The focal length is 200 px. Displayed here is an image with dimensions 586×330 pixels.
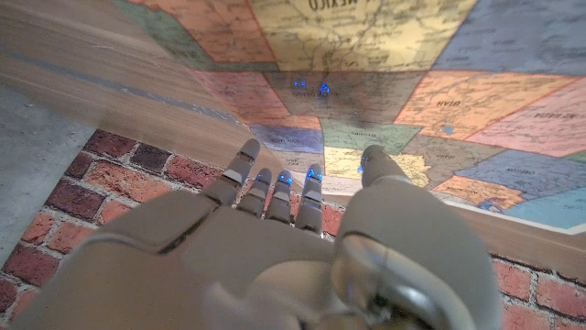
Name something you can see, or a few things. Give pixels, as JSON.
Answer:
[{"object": "map", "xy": [385, 74]}]

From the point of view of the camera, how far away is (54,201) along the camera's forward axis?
447 millimetres
